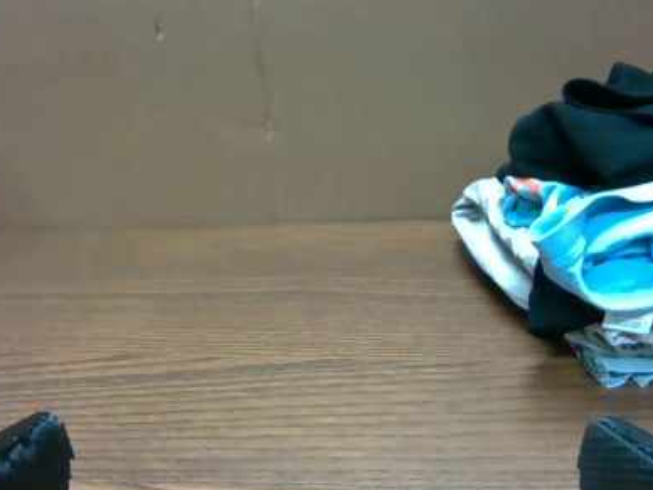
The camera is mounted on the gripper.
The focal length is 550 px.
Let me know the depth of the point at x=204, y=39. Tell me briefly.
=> Roughly 21.8 inches from the viewpoint.
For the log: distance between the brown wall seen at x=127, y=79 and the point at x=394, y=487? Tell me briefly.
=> 19.1 inches
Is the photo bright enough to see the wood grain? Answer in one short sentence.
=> Yes, the lighting is bright enough for the wood grain to be seen.
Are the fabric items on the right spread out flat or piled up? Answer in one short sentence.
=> They are piled up in a heap.
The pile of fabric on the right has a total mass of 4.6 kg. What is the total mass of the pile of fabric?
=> 4.6 kg
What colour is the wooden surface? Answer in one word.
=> Brown
